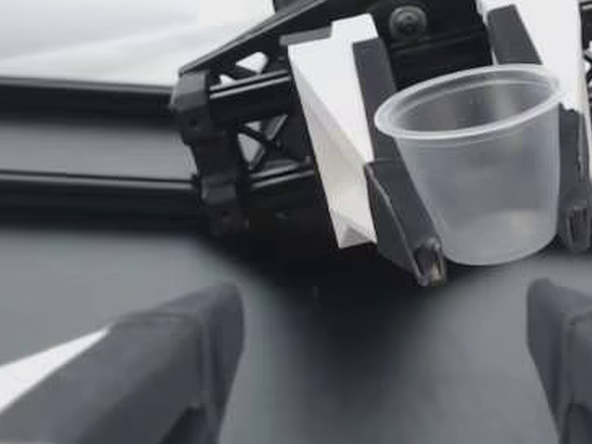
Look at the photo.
Prompt: Which object, the surface at 126,283 or the surface at 422,443, has more distance to the camera? Tell me briefly.
Response: The surface at 126,283, by depth.

Prompt: Which object, the surface at 186,2 or the surface at 69,290, has more distance to the camera? Tell me briefly.
Response: The surface at 186,2, by depth.

Prompt: Which object, the surface at 87,17 or the surface at 38,223, has more distance to the camera? Tell me briefly.
Response: The surface at 87,17, by depth.

